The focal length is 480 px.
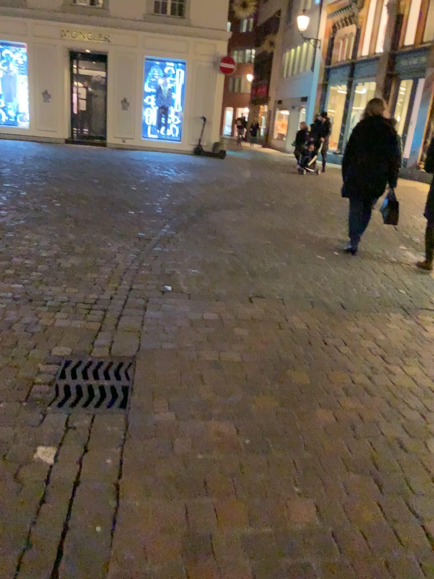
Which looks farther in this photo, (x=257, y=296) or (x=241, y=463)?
(x=257, y=296)

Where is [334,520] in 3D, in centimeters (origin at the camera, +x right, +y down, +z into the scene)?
(41, 82, 166)

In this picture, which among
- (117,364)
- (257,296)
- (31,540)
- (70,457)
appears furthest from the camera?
(257,296)

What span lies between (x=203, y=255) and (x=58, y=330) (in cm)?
199

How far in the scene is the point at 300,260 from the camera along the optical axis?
4.82 meters

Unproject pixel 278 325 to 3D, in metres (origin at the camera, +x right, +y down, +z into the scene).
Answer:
(0.42, 0.29, 3.24)

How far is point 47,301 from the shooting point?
3.33 m

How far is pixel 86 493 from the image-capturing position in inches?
67.9

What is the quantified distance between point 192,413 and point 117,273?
6.59 ft

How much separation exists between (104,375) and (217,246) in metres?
2.68

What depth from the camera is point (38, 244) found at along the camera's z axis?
455cm

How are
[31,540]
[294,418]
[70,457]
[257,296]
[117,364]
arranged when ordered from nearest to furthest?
[31,540] < [70,457] < [294,418] < [117,364] < [257,296]

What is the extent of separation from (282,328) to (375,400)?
0.92 meters

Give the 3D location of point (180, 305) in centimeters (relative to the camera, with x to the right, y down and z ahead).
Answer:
(-25, 16, 344)

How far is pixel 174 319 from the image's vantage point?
3.22 meters

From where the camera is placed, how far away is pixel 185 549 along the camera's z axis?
1520 millimetres

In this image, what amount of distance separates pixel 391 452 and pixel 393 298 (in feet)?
7.11

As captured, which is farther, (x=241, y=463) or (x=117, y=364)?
(x=117, y=364)

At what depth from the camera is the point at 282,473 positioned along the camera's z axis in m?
1.88

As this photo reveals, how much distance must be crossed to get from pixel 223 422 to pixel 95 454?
579 millimetres

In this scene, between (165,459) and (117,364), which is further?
(117,364)

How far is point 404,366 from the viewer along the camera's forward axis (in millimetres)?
2787

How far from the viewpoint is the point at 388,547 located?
5.14 feet
